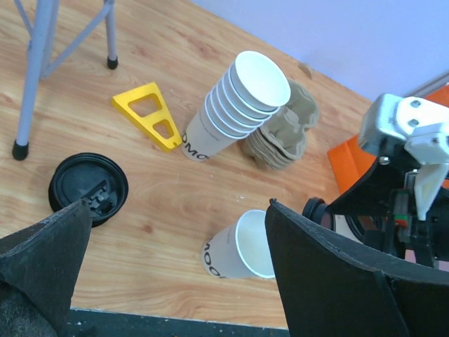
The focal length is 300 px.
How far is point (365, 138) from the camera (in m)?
0.208
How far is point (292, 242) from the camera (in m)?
0.114
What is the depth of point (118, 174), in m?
0.404
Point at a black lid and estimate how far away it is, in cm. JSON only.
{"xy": [89, 177], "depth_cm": 39.1}
